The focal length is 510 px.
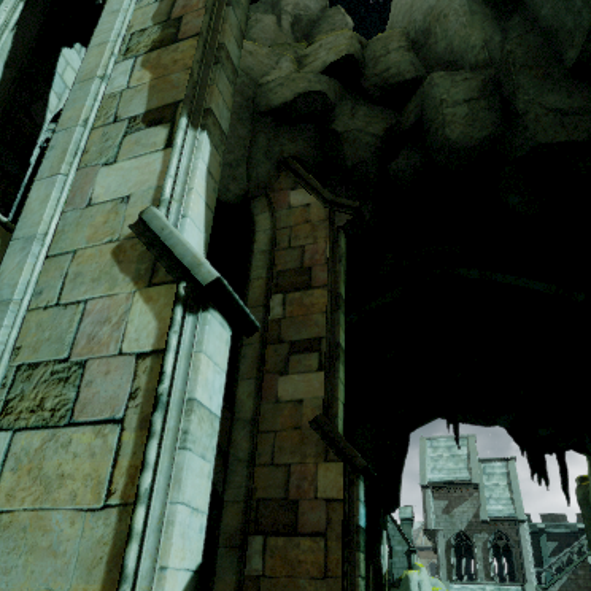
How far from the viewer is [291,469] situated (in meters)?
9.37

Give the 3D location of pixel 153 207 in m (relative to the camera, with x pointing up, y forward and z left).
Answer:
(0.84, 5.24, 1.42)

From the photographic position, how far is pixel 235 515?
914 centimetres

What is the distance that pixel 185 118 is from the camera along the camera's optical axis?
6035 mm

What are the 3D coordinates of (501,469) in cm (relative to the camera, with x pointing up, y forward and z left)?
(-1703, 4738, -1988)

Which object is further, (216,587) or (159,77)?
(216,587)

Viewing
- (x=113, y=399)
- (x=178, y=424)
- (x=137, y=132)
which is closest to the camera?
(x=178, y=424)

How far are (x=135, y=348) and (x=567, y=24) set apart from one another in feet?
36.9

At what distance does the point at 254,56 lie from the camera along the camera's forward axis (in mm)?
15887

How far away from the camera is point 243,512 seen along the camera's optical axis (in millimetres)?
9154

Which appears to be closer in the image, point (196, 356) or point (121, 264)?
point (196, 356)

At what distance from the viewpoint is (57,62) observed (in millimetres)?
11951

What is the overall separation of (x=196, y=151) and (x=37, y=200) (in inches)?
78.2

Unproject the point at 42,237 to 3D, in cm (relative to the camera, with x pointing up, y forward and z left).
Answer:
(60, 575, 281)

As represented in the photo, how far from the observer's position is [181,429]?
3.92 m

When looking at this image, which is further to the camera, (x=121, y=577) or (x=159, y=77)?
(x=159, y=77)

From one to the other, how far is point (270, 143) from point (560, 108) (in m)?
7.00

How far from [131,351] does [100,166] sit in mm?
2814

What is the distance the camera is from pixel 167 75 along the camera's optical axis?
6822mm

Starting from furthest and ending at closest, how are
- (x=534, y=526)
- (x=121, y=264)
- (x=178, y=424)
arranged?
(x=534, y=526) → (x=121, y=264) → (x=178, y=424)

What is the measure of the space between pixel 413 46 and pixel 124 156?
11.8m

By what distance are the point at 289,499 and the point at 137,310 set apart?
587 cm

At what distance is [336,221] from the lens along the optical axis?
1261 centimetres
